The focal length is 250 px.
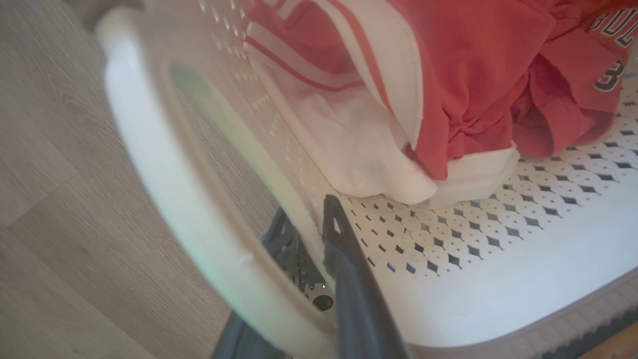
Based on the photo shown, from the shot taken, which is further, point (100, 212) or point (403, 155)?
point (100, 212)

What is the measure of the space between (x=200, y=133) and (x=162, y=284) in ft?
0.988

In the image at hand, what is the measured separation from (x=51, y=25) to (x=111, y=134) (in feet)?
0.541

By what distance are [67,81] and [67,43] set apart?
0.172ft

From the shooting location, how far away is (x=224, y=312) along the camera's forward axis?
47.5cm

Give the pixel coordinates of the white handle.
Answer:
(165, 165)

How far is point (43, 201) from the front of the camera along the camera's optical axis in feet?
1.254

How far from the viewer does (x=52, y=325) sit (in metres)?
0.455

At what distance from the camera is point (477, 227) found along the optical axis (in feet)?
0.465

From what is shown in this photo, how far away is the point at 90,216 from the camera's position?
397mm

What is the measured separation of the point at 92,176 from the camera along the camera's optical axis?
37.9 cm

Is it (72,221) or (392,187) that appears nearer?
(392,187)

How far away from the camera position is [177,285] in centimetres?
44.7

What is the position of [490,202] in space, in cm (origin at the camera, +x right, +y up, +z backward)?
(11.0, -2.0, -15.1)

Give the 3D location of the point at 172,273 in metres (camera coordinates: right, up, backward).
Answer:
(-0.264, -0.187, -0.438)

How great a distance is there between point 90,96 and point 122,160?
102mm

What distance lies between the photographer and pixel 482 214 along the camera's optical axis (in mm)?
147

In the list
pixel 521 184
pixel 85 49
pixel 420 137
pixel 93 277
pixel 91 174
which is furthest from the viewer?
pixel 93 277
